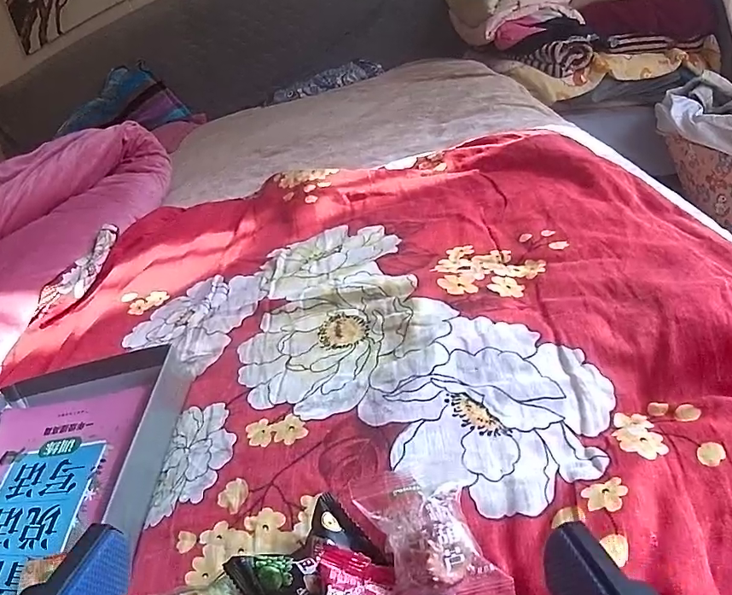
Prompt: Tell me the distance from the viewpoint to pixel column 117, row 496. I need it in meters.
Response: The depth is 0.274 m.

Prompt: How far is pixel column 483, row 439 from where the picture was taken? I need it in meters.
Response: It's roughly 0.269 m from the lens.

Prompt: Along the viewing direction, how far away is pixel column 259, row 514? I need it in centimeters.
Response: 26.5 cm, roughly.

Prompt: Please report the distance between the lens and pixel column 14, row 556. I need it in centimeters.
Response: Around 27.7 cm.

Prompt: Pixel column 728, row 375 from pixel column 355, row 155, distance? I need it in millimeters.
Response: The distance is about 701 mm.

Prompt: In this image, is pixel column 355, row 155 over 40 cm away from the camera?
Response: yes

